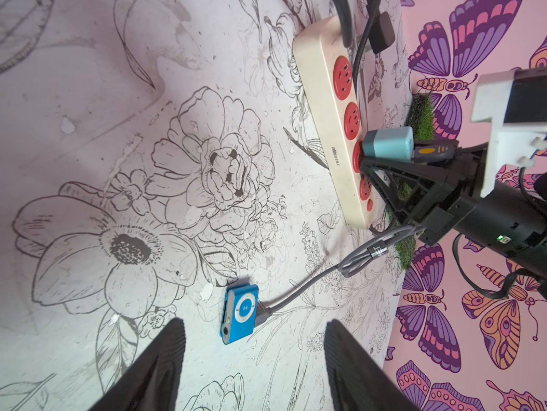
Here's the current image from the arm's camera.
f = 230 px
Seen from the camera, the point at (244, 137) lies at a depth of 18 cm.
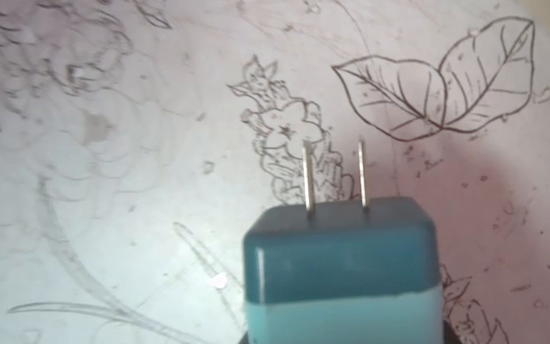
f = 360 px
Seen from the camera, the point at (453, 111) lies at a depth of 11 cm.
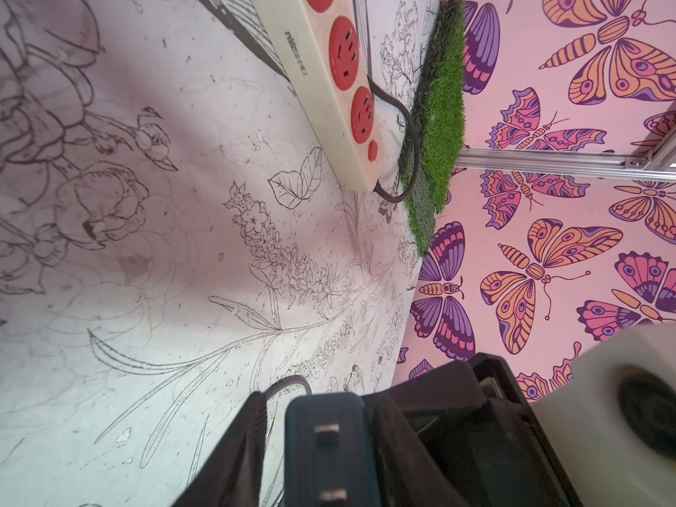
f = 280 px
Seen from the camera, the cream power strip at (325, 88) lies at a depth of 17 cm.
